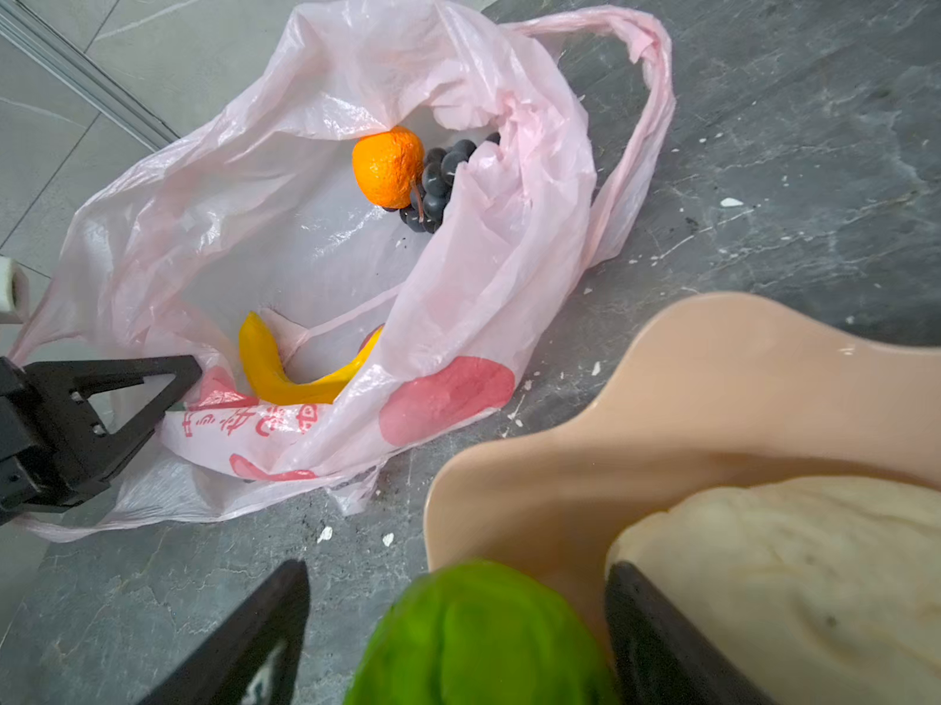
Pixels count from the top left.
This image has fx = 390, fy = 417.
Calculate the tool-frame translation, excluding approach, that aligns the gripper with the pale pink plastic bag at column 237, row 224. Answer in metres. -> left by 0.172 m, then up by 0.032 m
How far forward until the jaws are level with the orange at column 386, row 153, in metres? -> 0.234 m
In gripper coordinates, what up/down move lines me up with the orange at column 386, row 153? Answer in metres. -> up by 0.081 m
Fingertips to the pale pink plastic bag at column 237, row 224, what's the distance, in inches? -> 12.6 in
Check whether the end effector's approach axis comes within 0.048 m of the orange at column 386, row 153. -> no
